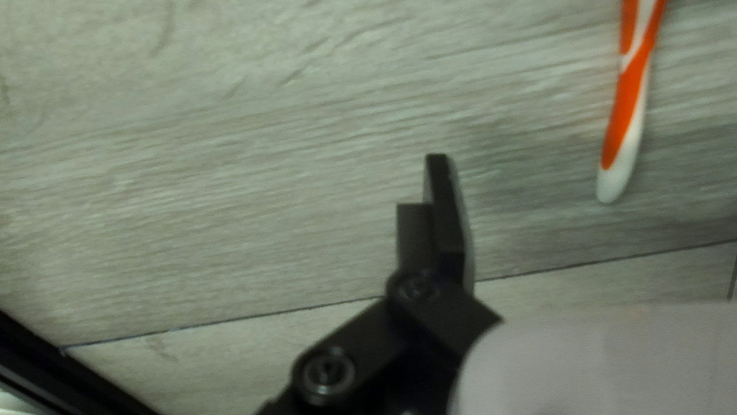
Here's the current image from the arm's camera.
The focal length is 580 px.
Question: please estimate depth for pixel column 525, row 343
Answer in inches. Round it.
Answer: I'd estimate 3 inches.

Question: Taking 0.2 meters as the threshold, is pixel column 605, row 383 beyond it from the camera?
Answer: No

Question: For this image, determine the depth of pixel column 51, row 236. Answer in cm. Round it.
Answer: Looks like 22 centimeters.

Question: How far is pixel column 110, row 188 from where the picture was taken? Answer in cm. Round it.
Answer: Approximately 20 centimeters.

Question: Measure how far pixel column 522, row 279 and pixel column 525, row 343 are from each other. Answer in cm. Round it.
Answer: approx 16 centimeters

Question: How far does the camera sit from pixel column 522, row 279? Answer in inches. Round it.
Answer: Roughly 9 inches.

